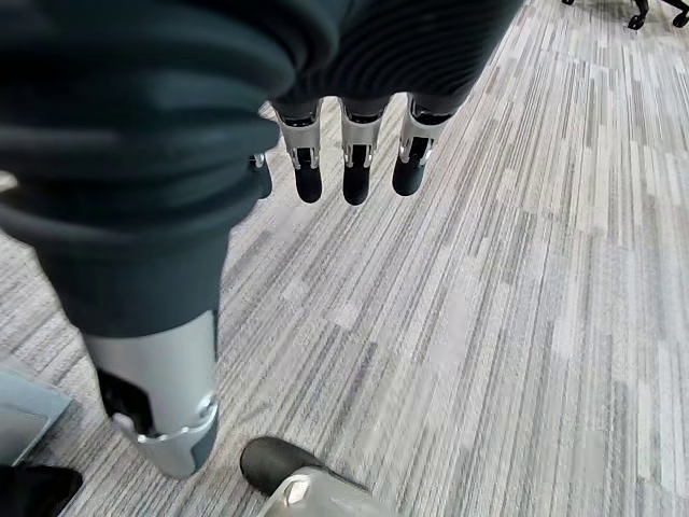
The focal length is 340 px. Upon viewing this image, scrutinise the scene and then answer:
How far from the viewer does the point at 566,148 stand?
88.7 centimetres

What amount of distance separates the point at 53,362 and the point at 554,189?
3.498 ft

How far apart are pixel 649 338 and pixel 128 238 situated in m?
0.893

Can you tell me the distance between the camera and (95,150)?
0.062 metres

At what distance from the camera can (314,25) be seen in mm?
47

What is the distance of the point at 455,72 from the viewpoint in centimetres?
7.4

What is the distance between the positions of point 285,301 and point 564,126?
35.26 inches

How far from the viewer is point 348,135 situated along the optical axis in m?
0.145

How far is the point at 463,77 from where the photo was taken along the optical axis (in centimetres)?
7.6

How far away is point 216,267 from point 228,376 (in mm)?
503

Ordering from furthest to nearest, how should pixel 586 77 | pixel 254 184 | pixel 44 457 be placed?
pixel 586 77, pixel 44 457, pixel 254 184

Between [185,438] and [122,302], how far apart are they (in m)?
0.056

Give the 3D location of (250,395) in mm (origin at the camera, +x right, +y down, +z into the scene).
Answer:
(-123, 191, 538)

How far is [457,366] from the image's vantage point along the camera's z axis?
23.53 inches

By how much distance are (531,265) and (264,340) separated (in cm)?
57.0

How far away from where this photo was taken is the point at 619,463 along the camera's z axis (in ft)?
1.777

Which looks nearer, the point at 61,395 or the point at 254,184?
the point at 254,184

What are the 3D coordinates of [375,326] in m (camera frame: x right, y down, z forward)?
(0.086, 0.094, 0.616)

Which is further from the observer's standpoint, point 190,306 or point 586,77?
point 586,77

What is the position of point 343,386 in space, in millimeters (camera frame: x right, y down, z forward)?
(26, 183, 560)

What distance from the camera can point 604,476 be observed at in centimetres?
53.1

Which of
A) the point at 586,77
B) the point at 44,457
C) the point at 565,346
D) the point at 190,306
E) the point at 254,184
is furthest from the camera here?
the point at 586,77

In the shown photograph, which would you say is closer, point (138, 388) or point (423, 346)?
point (138, 388)
